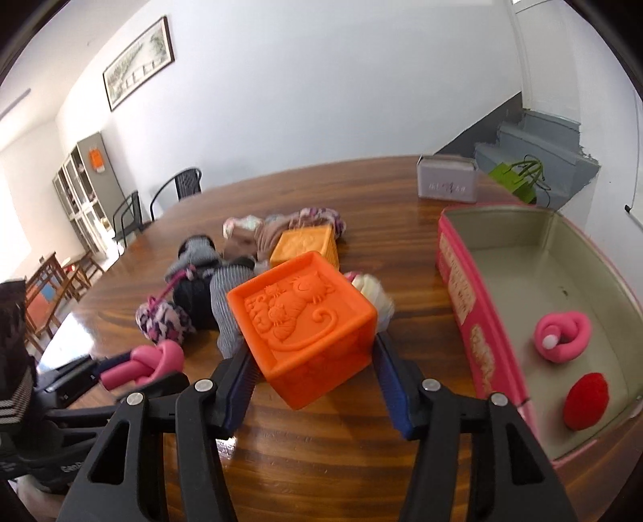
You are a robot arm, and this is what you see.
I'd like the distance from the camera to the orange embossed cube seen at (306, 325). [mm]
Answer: About 99 mm.
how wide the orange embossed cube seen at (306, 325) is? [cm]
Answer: About 5.0 cm.
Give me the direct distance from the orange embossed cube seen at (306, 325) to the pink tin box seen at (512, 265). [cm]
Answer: About 25.4 cm.
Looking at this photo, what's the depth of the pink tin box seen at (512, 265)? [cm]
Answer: About 21.3 cm.
